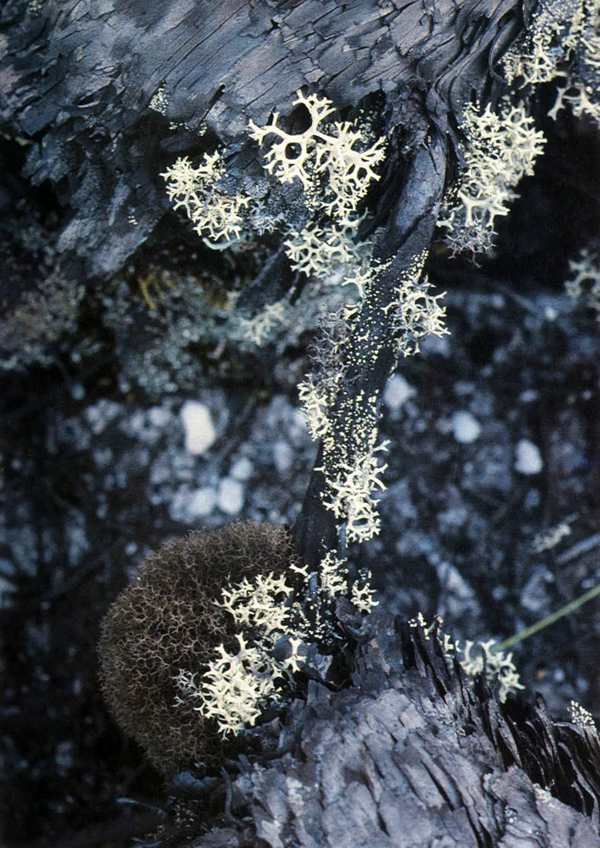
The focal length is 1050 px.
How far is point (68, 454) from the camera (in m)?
0.272
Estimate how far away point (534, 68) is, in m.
0.214
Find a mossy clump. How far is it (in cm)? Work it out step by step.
Position in the image: (179, 635)
Edges: (135, 739), (233, 523)
Apparent size = sqrt((233 - 135)**2 + (739 - 523)**2) = 237 px
Actual size ~ 4.6 cm
Depth = focal length * actual size / apparent size = 1050 * 4.6 / 237 = 20.4 cm
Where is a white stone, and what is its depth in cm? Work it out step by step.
Position in the image: (198, 427)
Edges: (192, 400), (202, 453)
Apparent size = sqrt((202 - 192)**2 + (453 - 400)**2) = 54 px
Actual size ~ 1.4 cm
Depth = focal length * actual size / apparent size = 1050 * 1.4 / 54 = 27.2 cm
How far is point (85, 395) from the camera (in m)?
0.272
